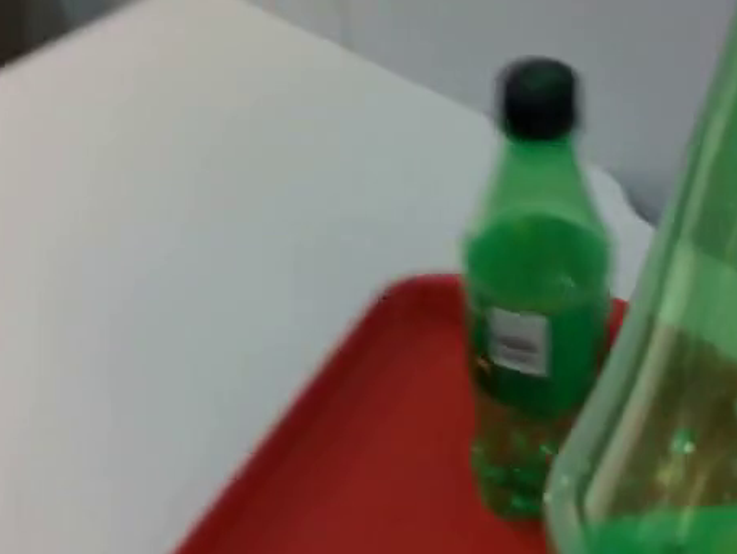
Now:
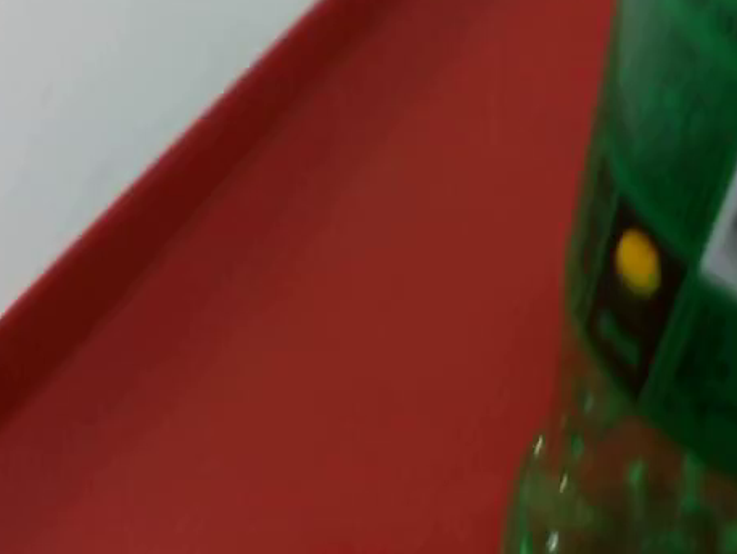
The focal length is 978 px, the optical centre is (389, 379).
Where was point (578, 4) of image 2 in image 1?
[427, 380]
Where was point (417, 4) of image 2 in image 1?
[341, 387]
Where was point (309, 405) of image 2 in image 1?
out of view
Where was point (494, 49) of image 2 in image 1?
[380, 412]
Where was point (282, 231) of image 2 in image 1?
[267, 526]
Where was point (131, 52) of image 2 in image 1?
[194, 425]
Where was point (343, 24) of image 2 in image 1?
[300, 407]
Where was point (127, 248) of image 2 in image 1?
[193, 542]
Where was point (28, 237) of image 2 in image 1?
[146, 536]
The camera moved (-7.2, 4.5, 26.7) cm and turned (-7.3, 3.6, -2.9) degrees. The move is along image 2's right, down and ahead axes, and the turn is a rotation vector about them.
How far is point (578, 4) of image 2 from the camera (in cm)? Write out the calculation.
Match in image 1: (427, 380)
Lens distortion: small
Corrected for the turn = (427, 380) rotated by (7.3, -3.6, 2.9) degrees = (369, 255)
Shift in y = 255 - 4 = 251 px
Pixels from centre = 255 - 379 = -124 px
Depth = (focal length * move down - pixels from centre * move ahead) / shift = (978 * 4.5 - (-124) * 26.7) / 251 = (4401 - (-3310.8)) / 251 = 7711.8 / 251 = 30.7 cm
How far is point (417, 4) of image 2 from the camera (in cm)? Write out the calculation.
Match in image 1: (341, 387)
Lens distortion: small
Corrected for the turn = (341, 387) rotated by (7.3, -3.6, 2.9) degrees = (281, 258)
Shift in y = 258 - 4 = 254 px
Pixels from centre = 258 - 379 = -121 px
Depth = (focal length * move down - pixels from centre * move ahead) / shift = (978 * 4.5 - (-121) * 26.7) / 254 = (4401 - (-3230.7)) / 254 = 7631.7 / 254 = 30.0 cm
